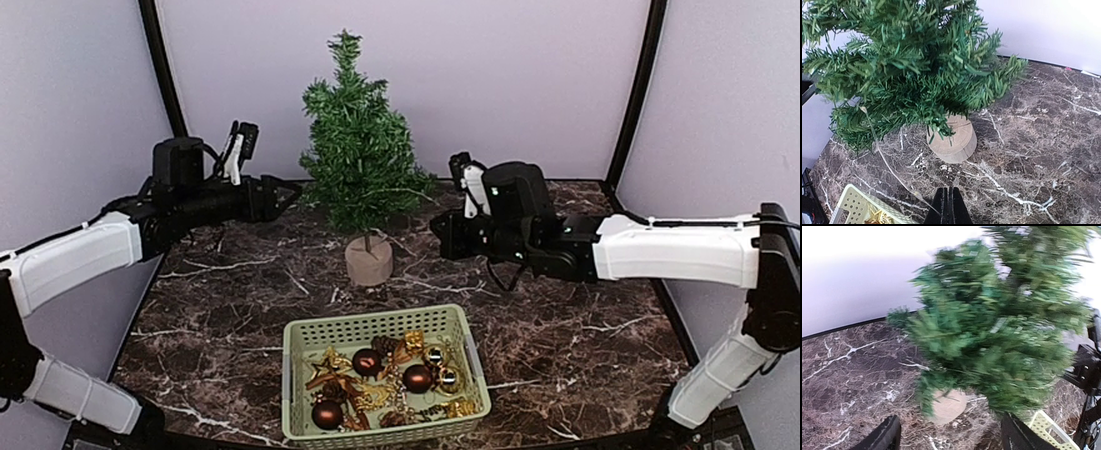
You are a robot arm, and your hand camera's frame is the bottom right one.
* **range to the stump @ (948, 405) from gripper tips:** 24.9 centimeters
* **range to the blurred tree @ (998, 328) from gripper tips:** 8.4 centimeters
